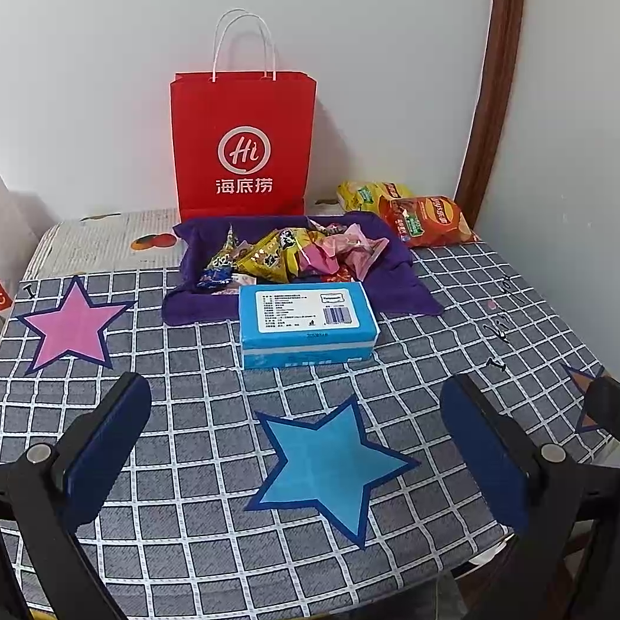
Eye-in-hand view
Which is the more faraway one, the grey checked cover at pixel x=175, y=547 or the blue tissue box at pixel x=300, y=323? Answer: the blue tissue box
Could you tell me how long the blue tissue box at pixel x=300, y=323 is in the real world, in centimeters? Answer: ~15.5 centimeters
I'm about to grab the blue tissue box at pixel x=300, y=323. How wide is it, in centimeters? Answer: ~9.9 centimeters
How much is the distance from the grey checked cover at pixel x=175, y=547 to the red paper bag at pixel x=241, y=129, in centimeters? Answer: ~54.7 centimeters
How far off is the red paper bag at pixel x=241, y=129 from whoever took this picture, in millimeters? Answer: ~529 millimeters
